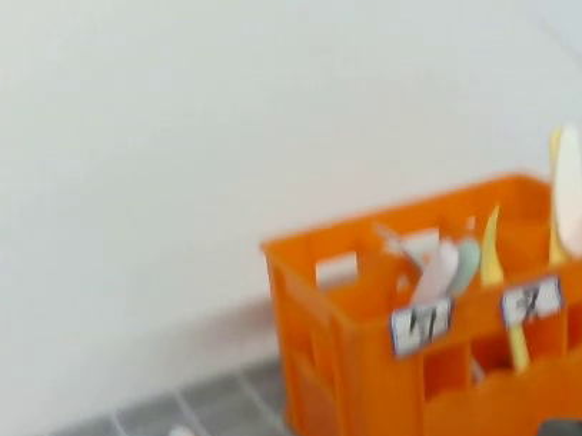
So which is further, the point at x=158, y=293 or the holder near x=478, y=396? point at x=158, y=293
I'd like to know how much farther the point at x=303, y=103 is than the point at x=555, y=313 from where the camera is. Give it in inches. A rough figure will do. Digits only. 6
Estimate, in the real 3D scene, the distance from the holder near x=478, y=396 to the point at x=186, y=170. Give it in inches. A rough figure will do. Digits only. 10
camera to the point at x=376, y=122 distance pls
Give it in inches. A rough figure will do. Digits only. 26
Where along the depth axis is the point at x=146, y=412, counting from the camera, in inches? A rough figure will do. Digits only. 25
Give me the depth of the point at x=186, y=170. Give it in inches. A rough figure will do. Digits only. 24
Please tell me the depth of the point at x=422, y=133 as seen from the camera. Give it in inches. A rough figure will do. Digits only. 27
